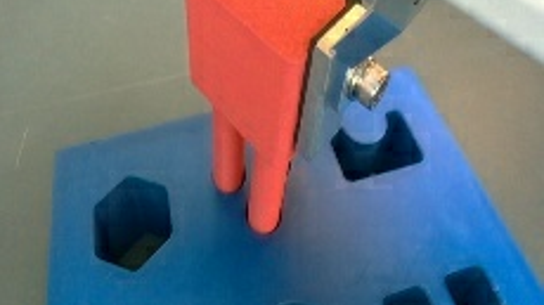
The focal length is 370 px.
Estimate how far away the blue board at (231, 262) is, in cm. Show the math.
Physical size ≈ 23.3 cm
Opposite edges: (50, 262), (523, 262)
Size in the image = 523 − 50 = 473 px
Depth = focal length × physical size ÷ size in the image = 370 × 23.3 ÷ 473 = 18.2 cm
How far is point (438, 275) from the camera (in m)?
0.18
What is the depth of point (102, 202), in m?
0.20
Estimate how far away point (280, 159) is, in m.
0.15
